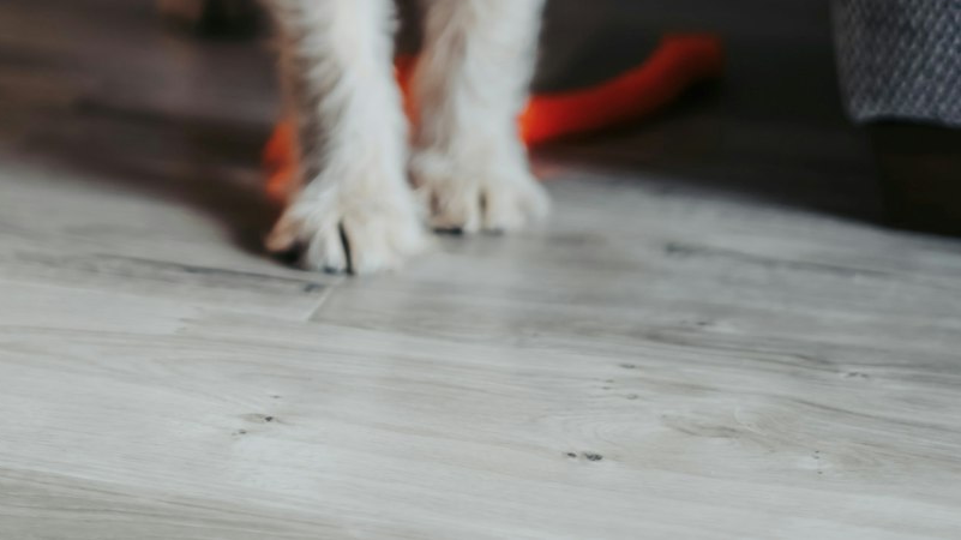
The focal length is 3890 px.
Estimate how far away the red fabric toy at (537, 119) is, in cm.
136.4
